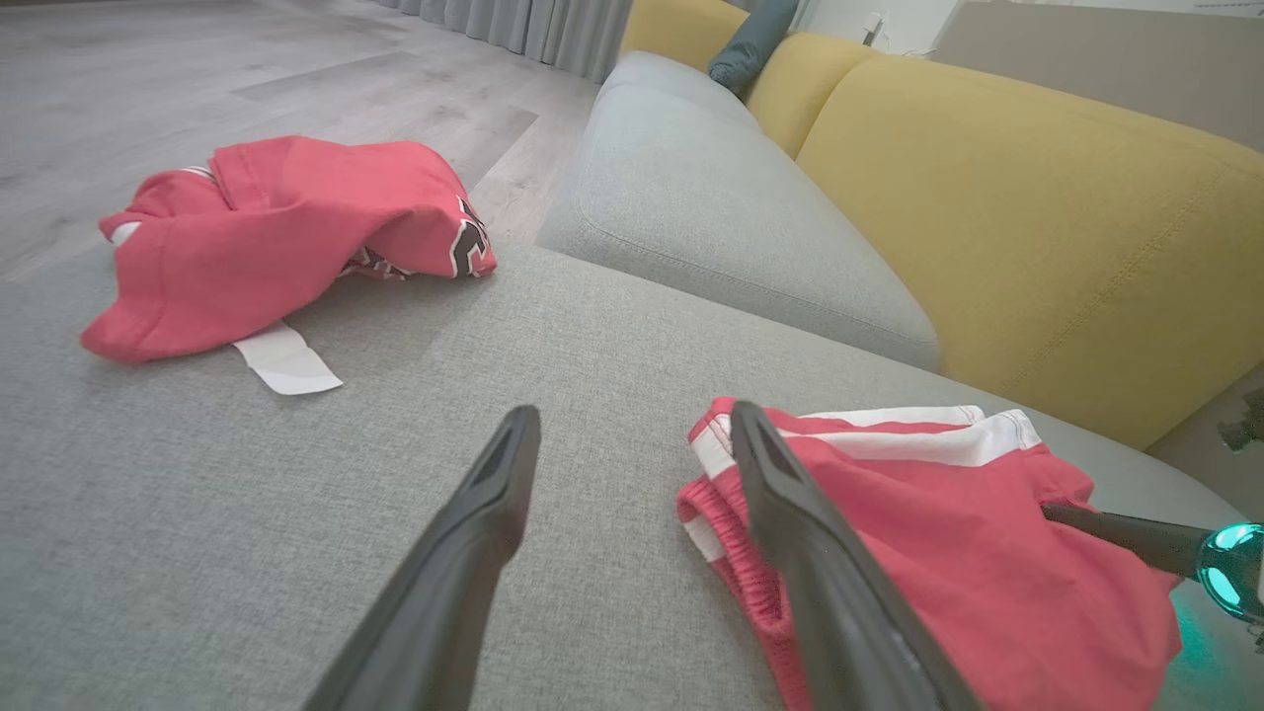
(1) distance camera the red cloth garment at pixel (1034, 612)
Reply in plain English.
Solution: Approximately 19.6cm.
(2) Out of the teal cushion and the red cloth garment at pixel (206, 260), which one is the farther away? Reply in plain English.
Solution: The teal cushion sits farther back.
